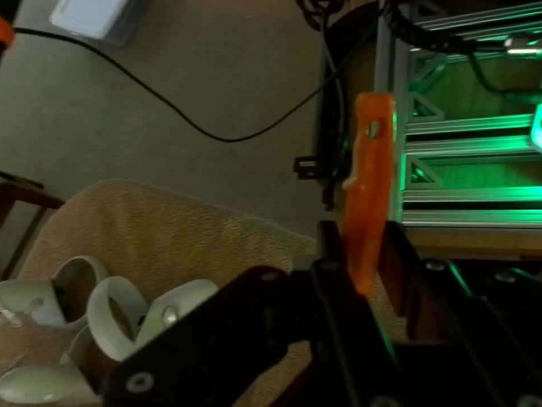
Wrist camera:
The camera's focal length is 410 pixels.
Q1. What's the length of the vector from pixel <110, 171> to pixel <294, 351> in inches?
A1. 59.5

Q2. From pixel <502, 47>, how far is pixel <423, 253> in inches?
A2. 8.8

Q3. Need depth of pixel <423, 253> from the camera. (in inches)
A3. 18.4

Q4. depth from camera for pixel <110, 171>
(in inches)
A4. 68.5

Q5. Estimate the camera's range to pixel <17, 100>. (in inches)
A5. 85.3

